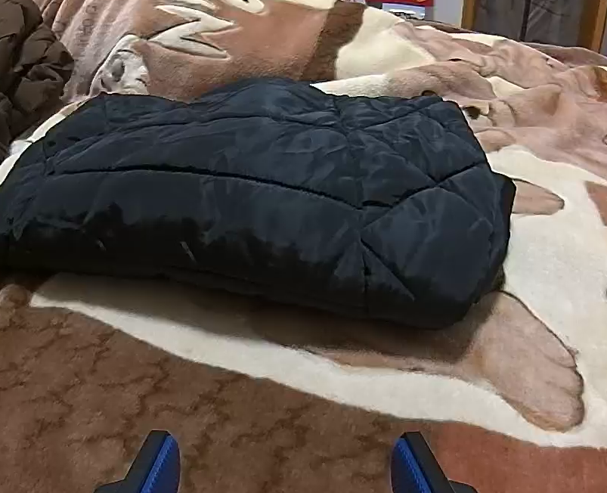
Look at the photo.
The spot at (206, 342) and the spot at (2, 13) differ in depth, and the closer of them is the spot at (206, 342).
The spot at (149, 200) lies at a distance from the spot at (206, 342) of about 12.2 centimetres.
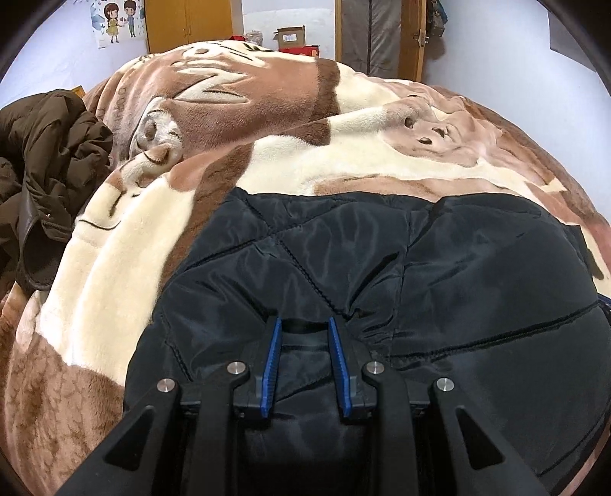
The spot at (412, 89) and the spot at (135, 258) differ in depth, and the closer of them is the spot at (135, 258).
The spot at (452, 432) lies at a distance from the spot at (474, 137) of about 63.1 centimetres.
